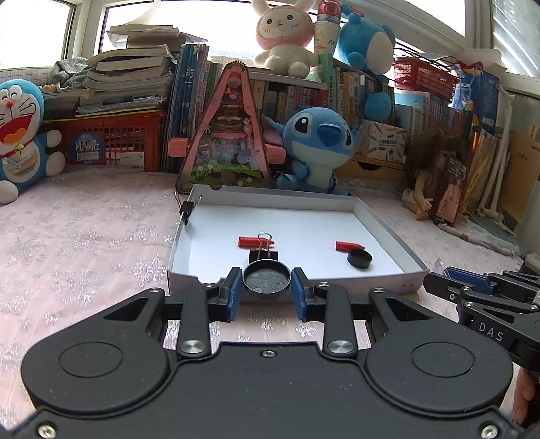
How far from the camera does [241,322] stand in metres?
0.212

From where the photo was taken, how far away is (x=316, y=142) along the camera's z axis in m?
0.448

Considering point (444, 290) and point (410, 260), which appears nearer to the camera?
point (444, 290)

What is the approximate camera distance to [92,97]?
39.9cm

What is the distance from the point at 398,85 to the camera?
64.9cm

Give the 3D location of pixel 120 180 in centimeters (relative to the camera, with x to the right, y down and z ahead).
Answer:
(-29.6, -6.5, 43.9)

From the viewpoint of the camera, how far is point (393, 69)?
644 mm

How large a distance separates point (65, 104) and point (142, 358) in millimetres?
597

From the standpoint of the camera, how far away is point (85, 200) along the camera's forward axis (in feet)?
1.152

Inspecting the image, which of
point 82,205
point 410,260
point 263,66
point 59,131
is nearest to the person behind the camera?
point 410,260

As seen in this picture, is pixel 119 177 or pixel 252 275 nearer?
pixel 252 275

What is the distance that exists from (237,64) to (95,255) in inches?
13.93

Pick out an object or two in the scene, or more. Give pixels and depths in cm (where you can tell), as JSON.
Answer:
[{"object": "black round lid", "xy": [267, 279], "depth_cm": 16.2}, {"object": "white tray", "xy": [388, 226]}]

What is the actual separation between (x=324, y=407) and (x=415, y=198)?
0.601 metres

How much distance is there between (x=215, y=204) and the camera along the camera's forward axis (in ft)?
1.356

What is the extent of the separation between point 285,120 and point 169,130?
26.7cm

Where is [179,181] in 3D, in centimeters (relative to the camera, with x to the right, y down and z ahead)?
(-16.2, -5.7, 43.9)

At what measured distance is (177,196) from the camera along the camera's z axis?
42.3 centimetres
